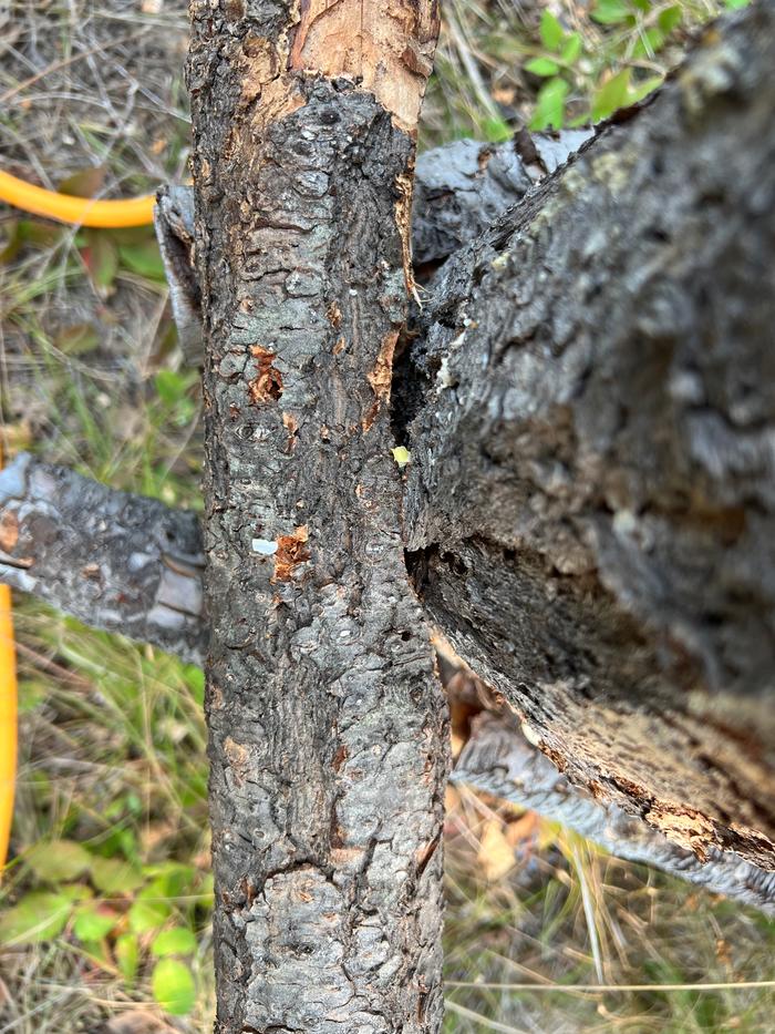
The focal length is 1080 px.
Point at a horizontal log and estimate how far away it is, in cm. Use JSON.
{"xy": [436, 210], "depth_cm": 60.8}
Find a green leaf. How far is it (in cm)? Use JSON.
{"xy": [58, 860], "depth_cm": 86.5}
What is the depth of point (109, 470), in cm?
89.0
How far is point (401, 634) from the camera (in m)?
0.52
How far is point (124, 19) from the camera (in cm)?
88.7
